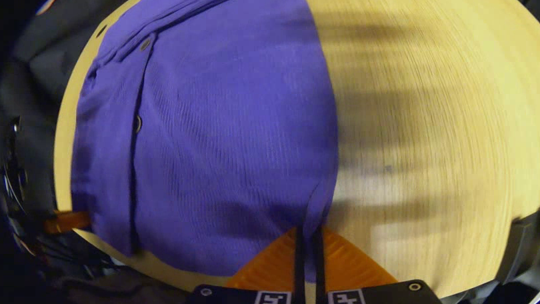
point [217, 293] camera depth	66 mm
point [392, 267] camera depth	109 mm
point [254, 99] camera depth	148 mm
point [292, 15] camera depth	150 mm
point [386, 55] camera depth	128 mm
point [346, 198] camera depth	126 mm
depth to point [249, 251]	134 mm
